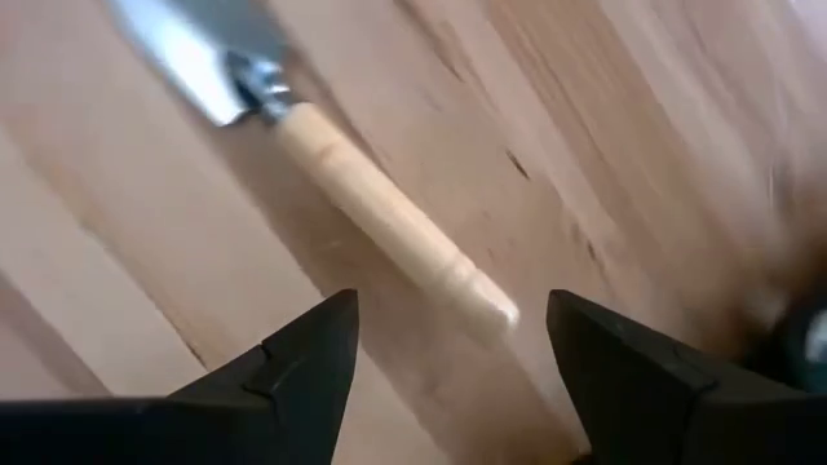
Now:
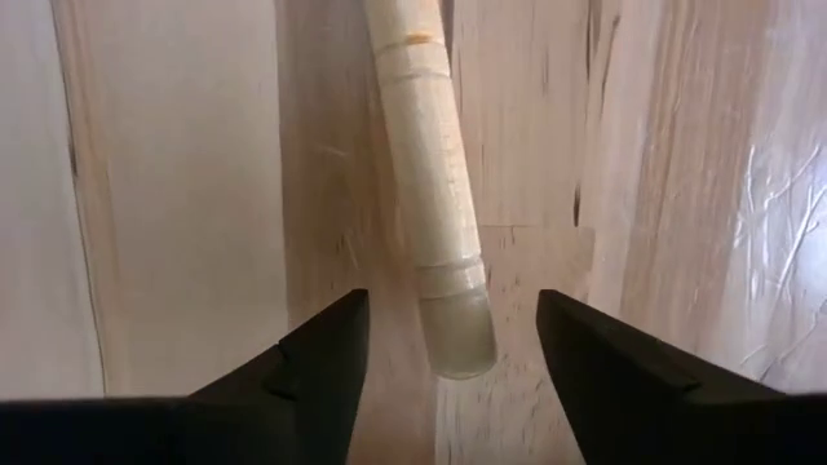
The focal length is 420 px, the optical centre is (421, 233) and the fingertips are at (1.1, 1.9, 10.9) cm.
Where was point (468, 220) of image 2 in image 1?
[436, 237]
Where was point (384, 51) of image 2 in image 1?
[310, 166]
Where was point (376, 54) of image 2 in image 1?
[309, 172]
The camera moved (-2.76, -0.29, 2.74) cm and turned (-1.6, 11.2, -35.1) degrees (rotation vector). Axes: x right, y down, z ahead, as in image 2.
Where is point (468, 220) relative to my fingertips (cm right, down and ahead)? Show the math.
Same point in image 1: (436, 237)
Lens distortion: small
With the camera's turn undone = (436, 237) rotated by (1.6, -11.2, 35.1) degrees = (357, 209)
Parallax in x = 357 - 468 = -111 px
Pixels from centre = 357 - 421 = -64 px
Depth = (focal length * move right - pixels from centre * move ahead) / parallax = (420 * (-2.76) - (-64) * 2.74) / (-111) = (-1159.2 - (-175.36)) / (-111) = -983.84 / (-111) = 8.9 cm
Right of the camera = (x - centre x) * depth / focal length = (468 - 421) * 8.9 / 420 = 1.0 cm
Down from the camera = (y - centre y) * depth / focal length = (220 - 233) * 8.9 / 420 = -0.3 cm
From the fingertips = (right, down, depth) - fingertips = (1.0, -0.3, 8.9) - (1.1, 1.9, 10.9) = (-0.1, -2.2, -2.0) cm
Between the fingers? no
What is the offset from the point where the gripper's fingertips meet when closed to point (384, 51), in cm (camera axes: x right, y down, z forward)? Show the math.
Same point in image 1: (310, 166)
Lens distortion: small
With the camera's turn undone = (310, 166) rotated by (1.6, -11.2, 35.1) degrees = (289, 69)
Parallax in x = 289 - 384 = -95 px
Pixels from centre = 289 - 421 = -132 px
Depth = (focal length * move right - pixels from centre * move ahead) / parallax = (420 * (-2.76) - (-132) * 2.74) / (-95) = (-1159.2 - (-361.68)) / (-95) = -797.52 / (-95) = 8.4 cm
Right of the camera = (x - centre x) * depth / focal length = (384 - 421) * 8.4 / 420 = -0.7 cm
Down from the camera = (y - centre y) * depth / focal length = (51 - 233) * 8.4 / 420 = -3.6 cm
From the fingertips = (right, down, depth) - fingertips = (-0.7, -3.6, 8.4) - (1.1, 1.9, 10.9) = (-1.8, -5.5, -2.5) cm
Between the fingers? no
